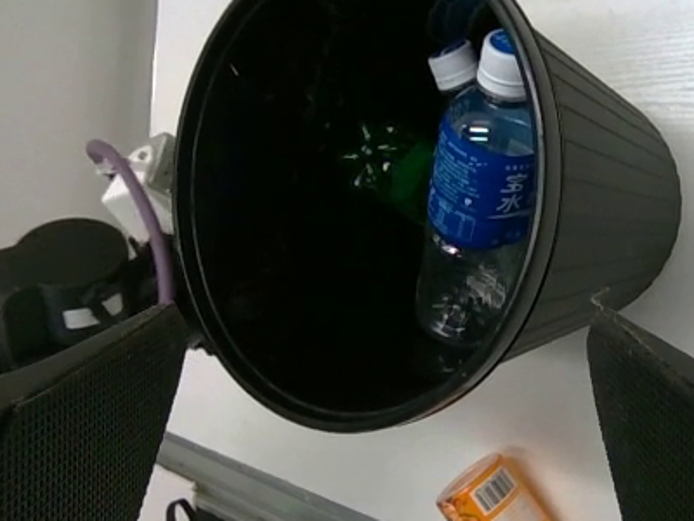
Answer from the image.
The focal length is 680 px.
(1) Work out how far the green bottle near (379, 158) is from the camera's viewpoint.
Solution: Roughly 46.6 centimetres from the viewpoint.
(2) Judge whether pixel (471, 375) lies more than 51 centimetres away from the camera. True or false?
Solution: false
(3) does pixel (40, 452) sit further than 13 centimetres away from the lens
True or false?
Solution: false
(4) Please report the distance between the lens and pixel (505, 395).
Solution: The camera is 55.9 centimetres from pixel (505, 395).
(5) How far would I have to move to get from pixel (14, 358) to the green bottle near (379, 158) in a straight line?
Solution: Straight line: 24.8 centimetres.
